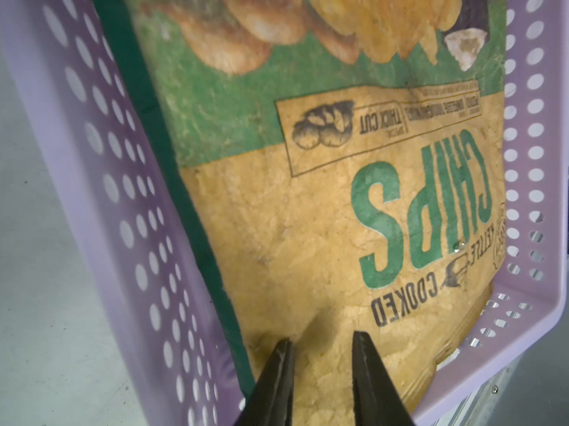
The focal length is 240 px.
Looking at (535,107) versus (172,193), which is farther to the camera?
(535,107)

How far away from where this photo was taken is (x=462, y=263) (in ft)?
0.433

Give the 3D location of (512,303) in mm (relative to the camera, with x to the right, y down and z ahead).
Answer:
(179, 67, 172)

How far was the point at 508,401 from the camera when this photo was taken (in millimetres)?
301

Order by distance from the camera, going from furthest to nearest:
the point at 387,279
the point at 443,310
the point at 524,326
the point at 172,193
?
the point at 524,326
the point at 443,310
the point at 387,279
the point at 172,193

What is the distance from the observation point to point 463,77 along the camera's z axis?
5.00 inches

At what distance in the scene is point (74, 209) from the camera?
0.225 feet

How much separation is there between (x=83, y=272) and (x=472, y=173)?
22.2 cm

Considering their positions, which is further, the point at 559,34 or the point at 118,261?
the point at 559,34

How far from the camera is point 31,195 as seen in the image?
0.127 metres

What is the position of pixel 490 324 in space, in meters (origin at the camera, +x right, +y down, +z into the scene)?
(0.151, 0.077, 0.161)

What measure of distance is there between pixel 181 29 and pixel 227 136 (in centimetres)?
2.9

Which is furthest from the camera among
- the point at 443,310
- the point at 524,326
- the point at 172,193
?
the point at 524,326

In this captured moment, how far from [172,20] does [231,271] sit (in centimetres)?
6.9

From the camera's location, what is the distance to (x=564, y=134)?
13.6 centimetres

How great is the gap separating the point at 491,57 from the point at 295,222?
0.534ft

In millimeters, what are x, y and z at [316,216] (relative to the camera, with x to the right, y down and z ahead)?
(12, 1, 88)

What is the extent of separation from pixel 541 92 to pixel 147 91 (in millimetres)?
216

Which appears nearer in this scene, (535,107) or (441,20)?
(441,20)

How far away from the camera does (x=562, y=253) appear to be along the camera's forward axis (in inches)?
5.95

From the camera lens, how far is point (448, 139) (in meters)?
0.120

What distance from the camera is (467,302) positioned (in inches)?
5.54
